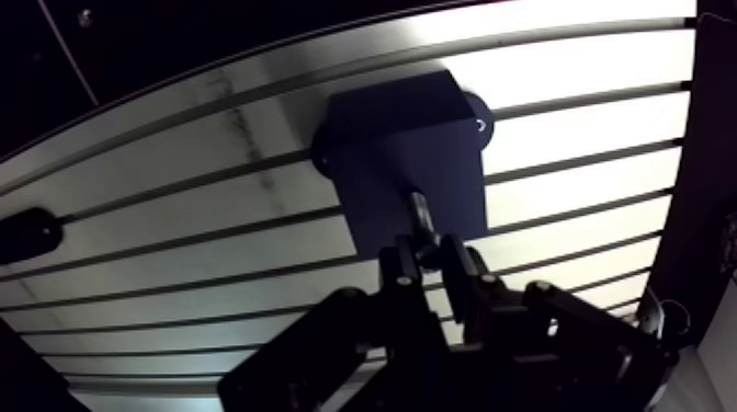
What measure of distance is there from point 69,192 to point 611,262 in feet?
1.600

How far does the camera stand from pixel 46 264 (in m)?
0.349

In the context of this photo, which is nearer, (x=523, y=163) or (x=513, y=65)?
(x=513, y=65)

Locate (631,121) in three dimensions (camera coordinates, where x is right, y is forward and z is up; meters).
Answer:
(0.204, 0.254, 0.065)

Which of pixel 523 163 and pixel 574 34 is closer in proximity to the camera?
pixel 574 34

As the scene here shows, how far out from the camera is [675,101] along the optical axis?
0.241 m

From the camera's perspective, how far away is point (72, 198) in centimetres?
29.9

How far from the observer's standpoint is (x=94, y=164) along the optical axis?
0.280m

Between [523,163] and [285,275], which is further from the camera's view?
[285,275]

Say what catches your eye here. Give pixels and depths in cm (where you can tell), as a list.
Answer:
- dark blue block (377,133): 19.5 cm
- small screw (479,122)
- slotted table (571,121): 25.8 cm

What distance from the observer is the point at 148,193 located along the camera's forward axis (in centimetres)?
30.3

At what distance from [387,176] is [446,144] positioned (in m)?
0.033

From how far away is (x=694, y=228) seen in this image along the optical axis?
1551 mm

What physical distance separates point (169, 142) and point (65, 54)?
0.105m

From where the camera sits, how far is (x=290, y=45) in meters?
0.232

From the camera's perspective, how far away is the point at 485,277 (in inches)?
5.41

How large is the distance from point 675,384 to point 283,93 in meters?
3.067

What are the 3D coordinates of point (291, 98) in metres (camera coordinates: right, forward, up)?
(-0.038, 0.252, 0.069)
